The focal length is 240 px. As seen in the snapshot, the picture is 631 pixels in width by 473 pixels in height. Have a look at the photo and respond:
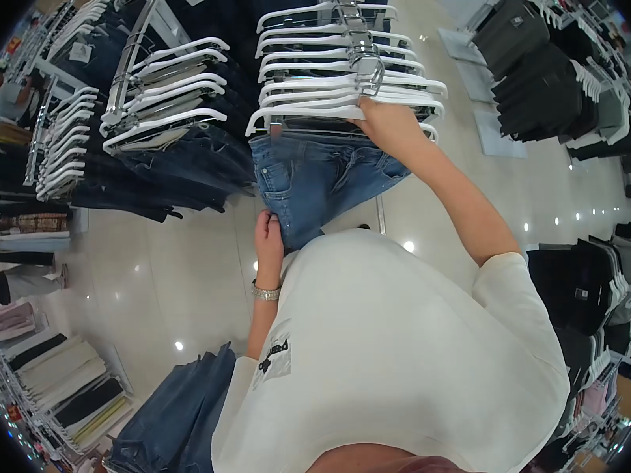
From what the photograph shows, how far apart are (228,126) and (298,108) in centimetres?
26.3

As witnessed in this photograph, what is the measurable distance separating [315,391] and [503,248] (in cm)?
35.3

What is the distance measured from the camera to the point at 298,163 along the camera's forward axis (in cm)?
45.3

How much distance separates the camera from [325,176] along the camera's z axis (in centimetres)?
50.1

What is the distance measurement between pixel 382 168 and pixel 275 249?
28.0 cm

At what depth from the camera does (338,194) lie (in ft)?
1.84

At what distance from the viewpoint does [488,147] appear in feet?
4.87

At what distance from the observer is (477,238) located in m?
0.33

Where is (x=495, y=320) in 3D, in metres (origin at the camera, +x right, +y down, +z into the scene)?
(0.203, 0.097, 0.206)

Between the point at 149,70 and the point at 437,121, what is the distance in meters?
1.82

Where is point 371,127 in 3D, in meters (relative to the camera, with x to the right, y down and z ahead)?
(0.089, -0.175, 0.353)

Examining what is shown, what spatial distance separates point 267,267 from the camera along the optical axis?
0.47 meters

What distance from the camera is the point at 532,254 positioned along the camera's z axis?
3.672 ft

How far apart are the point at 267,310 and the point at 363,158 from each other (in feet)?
1.17

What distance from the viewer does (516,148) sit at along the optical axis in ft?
4.91

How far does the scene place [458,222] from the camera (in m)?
0.35

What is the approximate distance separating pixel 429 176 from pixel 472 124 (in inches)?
69.14

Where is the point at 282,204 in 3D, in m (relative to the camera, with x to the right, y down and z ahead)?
(-0.063, -0.060, 0.454)
